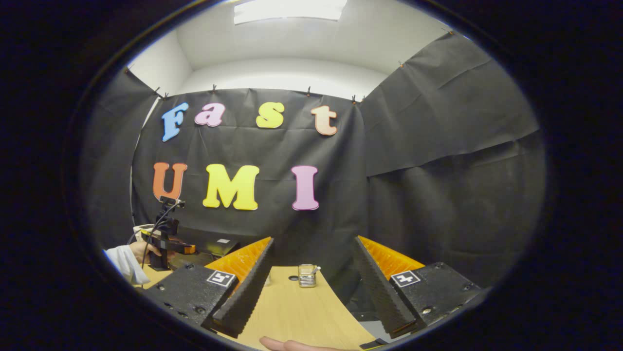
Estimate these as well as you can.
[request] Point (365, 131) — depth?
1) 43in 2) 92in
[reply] 1
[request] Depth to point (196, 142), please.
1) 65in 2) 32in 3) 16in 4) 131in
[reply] 2
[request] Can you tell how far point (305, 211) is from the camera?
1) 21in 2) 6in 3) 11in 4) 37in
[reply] 4
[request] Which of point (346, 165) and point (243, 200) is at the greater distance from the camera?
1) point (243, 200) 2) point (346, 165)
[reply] 2
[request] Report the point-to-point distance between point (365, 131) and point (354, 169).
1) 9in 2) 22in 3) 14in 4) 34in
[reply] 3
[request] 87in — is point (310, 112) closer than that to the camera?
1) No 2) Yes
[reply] 2
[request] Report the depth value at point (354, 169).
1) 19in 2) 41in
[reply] 2
